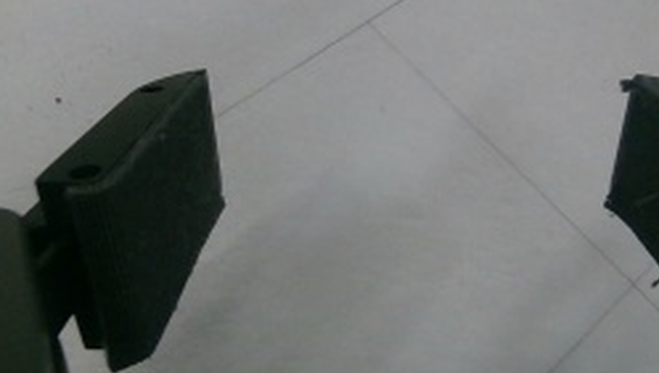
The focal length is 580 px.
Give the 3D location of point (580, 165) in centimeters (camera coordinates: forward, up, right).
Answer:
(13.3, 0.5, 6.0)

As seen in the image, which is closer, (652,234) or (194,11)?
(652,234)

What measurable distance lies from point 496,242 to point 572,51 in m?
0.059

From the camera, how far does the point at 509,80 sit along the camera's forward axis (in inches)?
5.60

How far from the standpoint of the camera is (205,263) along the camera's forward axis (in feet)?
0.406

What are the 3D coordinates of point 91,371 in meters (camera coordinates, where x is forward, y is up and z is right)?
(0.115, -0.035, -0.045)

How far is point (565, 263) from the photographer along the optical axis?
4.87 inches

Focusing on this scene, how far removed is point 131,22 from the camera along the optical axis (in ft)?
0.493

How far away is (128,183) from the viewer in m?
0.078

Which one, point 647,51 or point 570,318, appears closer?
point 570,318

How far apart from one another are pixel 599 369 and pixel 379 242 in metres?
0.052

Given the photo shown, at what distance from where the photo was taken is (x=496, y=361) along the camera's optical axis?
116mm

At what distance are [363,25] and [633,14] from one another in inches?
2.99

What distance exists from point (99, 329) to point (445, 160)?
82 millimetres

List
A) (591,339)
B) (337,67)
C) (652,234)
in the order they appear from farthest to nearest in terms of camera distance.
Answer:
(337,67) → (591,339) → (652,234)

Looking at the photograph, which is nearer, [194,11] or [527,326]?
[527,326]

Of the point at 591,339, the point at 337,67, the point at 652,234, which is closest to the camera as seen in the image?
the point at 652,234

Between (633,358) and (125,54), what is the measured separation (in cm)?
13.7

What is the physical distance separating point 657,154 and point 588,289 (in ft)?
0.138

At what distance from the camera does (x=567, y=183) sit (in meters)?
0.131

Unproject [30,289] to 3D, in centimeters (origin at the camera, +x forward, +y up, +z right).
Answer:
(6.6, -1.1, -3.2)

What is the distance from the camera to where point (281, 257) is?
12.4 cm

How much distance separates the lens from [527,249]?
0.410 feet
